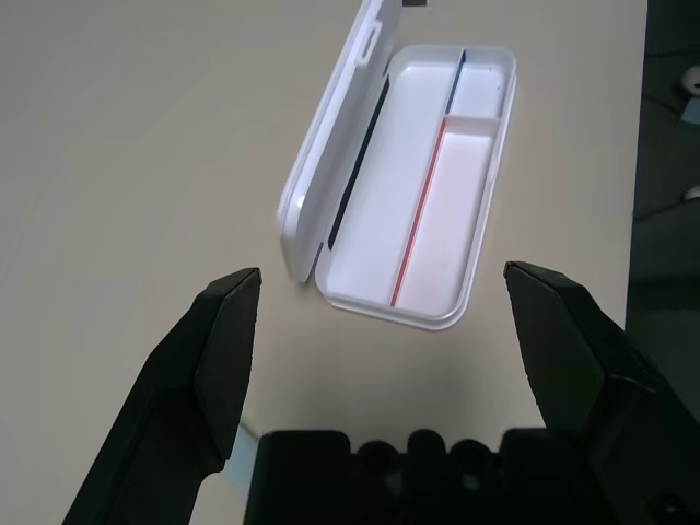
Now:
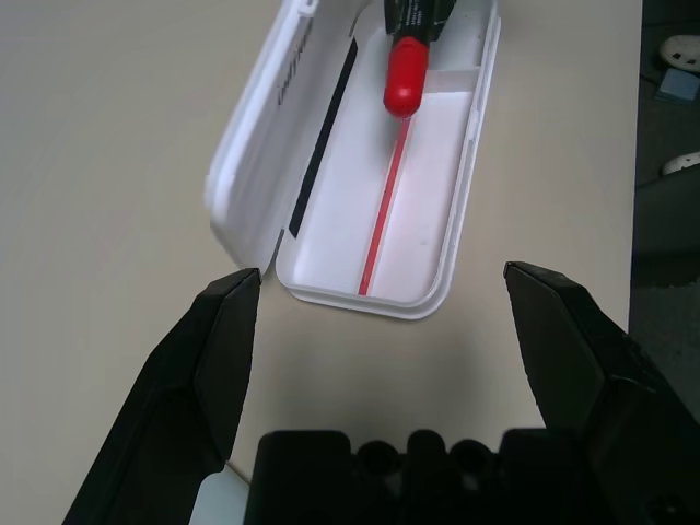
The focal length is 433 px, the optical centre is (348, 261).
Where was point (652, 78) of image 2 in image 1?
[673, 106]
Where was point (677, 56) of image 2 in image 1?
[698, 86]
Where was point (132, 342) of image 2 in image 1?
hidden
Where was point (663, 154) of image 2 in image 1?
[686, 180]
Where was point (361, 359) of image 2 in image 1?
[388, 362]
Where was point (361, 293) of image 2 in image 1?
[392, 304]
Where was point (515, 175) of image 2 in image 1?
[528, 209]
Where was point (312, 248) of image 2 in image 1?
[345, 261]
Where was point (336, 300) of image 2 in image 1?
[368, 310]
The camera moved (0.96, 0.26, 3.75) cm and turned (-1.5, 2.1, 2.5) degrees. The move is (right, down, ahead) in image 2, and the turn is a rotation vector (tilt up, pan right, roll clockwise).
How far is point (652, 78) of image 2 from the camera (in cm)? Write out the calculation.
Match in image 1: (673, 106)
Lens distortion: small
Without the rotation = (673, 106) rotated by (1.5, -2.1, -2.5) degrees = (645, 84)
Parallax in x = 645 - 652 = -7 px, too small to triangulate
Depth by eye ~ 107.0 cm
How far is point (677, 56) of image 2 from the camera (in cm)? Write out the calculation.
Match in image 1: (698, 86)
Lens distortion: small
Without the rotation = (698, 86) rotated by (1.5, -2.1, -2.5) degrees = (668, 63)
Parallax in x = 668 - 677 = -9 px, too small to triangulate
Depth by eye ~ 102.5 cm
